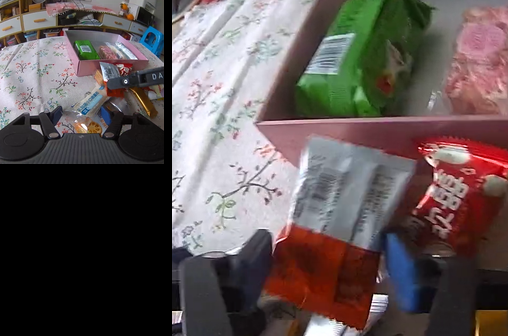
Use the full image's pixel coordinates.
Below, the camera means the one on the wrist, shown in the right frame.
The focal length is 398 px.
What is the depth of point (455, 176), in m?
0.144
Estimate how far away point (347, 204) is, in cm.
15.6
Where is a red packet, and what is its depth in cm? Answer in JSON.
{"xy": [462, 195], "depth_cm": 14.0}
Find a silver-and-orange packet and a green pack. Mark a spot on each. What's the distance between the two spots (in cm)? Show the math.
Silver-and-orange packet: at (344, 226), depth: about 15.3 cm
Green pack: at (361, 54), depth: about 20.1 cm
Difference in the image plane: about 7.9 cm
Depth difference = 20.1 - 15.3 = 4.8 cm
Distance = sqrt(difference in the image plane^2 + depth difference^2) = sqrt(7.9^2 + 4.8^2) = 9.2 cm
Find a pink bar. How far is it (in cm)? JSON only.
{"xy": [485, 60], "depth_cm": 18.4}
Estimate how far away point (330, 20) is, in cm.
26.4
